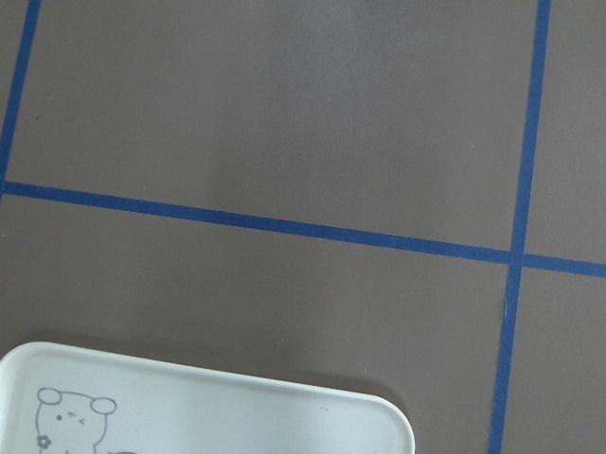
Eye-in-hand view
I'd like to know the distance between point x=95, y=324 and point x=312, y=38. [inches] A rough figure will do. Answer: ~11 inches
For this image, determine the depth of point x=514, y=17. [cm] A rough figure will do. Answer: ~35 centimetres
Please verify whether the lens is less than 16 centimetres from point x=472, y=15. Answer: No
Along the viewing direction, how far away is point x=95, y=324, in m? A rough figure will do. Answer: ~0.33 metres
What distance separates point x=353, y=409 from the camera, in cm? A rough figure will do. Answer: ~33 centimetres
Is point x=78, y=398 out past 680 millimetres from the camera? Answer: No
